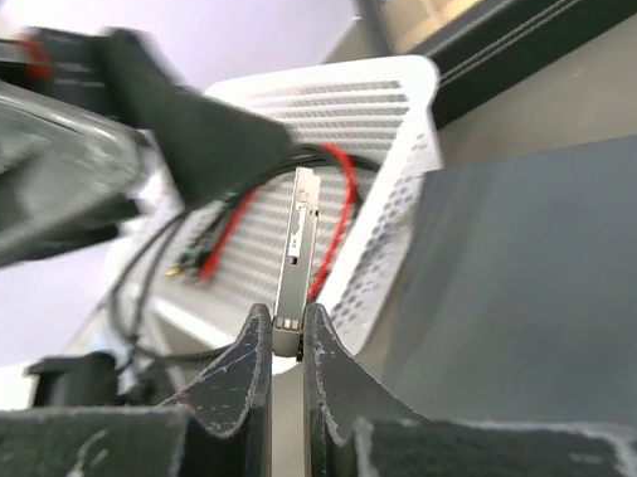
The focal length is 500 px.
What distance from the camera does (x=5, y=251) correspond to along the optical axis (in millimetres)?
146

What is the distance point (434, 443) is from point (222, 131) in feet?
0.69

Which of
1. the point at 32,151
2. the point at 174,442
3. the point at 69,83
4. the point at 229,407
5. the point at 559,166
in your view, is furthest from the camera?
the point at 559,166

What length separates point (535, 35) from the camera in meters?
0.41

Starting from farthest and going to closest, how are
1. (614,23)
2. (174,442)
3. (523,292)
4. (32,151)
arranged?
(614,23)
(523,292)
(32,151)
(174,442)

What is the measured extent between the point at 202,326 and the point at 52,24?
1.379ft

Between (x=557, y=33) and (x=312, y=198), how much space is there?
36.3 cm

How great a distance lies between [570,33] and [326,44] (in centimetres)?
38.7

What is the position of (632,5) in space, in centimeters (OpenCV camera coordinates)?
(24.9, -18.4, 39.6)

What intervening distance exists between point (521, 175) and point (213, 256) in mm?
367

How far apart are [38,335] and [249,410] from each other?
777 millimetres

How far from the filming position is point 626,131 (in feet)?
1.19

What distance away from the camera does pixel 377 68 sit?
0.40 meters

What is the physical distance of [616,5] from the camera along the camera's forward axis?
15.55 inches

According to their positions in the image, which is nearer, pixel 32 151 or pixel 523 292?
pixel 32 151

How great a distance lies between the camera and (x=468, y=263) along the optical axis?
1.114ft

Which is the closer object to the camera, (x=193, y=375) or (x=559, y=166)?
(x=559, y=166)

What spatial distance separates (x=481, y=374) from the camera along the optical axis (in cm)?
29.9

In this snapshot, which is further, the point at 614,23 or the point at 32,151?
the point at 614,23

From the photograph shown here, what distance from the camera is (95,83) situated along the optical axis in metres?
0.23

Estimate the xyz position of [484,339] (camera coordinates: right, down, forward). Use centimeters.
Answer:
(10.3, 6.3, 30.9)

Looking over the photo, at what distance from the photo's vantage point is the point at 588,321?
0.908 feet

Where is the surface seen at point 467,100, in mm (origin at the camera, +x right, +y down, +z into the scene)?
(135, -125, 451)
